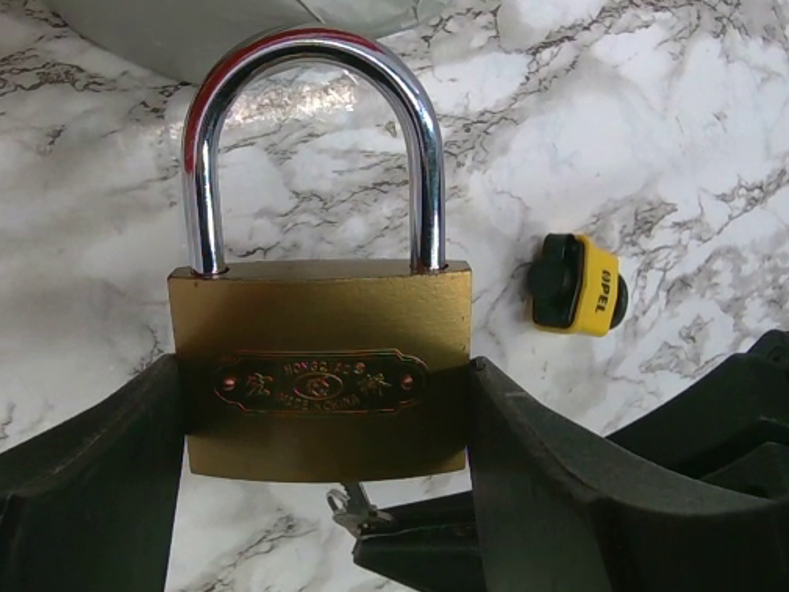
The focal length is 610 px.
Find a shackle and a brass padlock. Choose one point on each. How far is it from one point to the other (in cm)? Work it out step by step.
Shackle: at (263, 55), depth ≈ 12.4 cm
Brass padlock: at (325, 364), depth ≈ 13.4 cm
Difference across the image ≈ 6.5 cm
Depth difference = 13.4 − 12.4 = 1.0 cm
Distance = √(difference across the image² + depth difference²) = √(6.5² + 1.0²) = 6.6 cm
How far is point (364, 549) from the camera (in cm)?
18.2
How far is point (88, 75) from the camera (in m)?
0.204
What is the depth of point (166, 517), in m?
0.121
